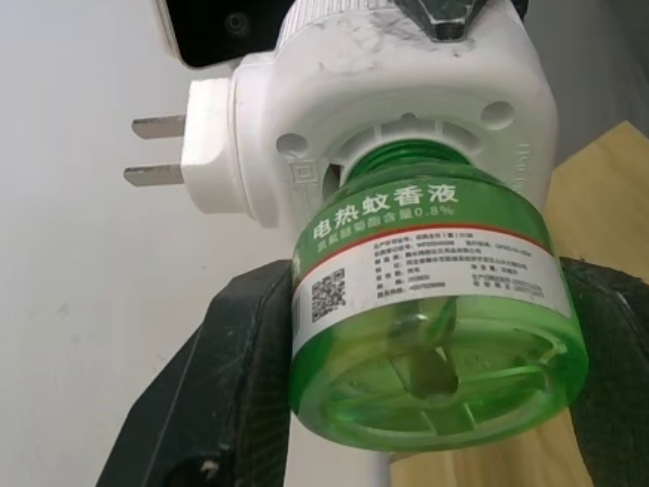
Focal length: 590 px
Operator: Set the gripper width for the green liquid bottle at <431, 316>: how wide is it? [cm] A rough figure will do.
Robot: 4 cm
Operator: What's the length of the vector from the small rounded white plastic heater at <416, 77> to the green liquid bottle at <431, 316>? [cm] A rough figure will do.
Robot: 4 cm
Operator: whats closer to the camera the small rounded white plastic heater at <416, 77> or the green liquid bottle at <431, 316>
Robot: the green liquid bottle
